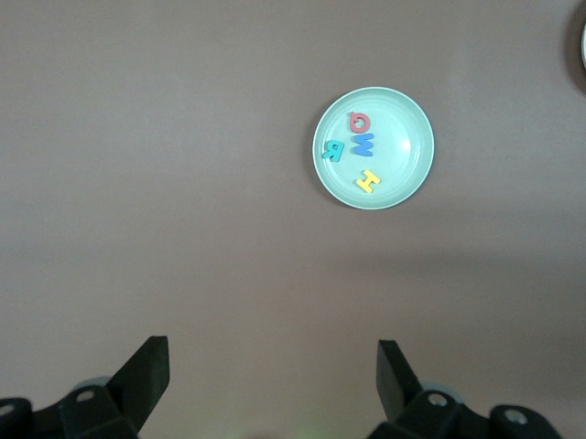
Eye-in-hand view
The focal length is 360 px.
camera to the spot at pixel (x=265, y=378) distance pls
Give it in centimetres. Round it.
Around 69 centimetres.

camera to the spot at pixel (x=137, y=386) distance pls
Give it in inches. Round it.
Around 5 inches.

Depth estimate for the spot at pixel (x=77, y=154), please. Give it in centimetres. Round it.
Around 62 centimetres.

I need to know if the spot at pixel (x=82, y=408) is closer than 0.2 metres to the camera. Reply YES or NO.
YES.

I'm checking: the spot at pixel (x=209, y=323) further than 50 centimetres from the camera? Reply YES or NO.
YES.

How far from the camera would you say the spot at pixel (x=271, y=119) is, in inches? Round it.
Around 24 inches.

